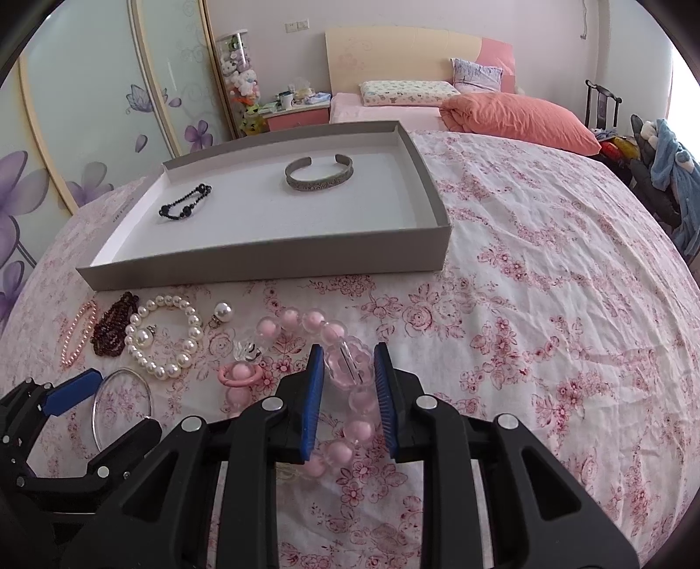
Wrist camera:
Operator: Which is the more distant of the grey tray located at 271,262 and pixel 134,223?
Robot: Pixel 134,223, it's more distant.
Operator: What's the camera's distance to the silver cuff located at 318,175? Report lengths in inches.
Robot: Its depth is about 9.8 in.
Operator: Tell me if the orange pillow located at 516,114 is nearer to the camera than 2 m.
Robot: Yes
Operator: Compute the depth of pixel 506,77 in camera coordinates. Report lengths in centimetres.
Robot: Depth: 137.6 cm.
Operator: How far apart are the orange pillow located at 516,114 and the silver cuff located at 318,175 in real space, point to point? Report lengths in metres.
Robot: approx 1.033 m
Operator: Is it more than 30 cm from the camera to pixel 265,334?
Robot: No
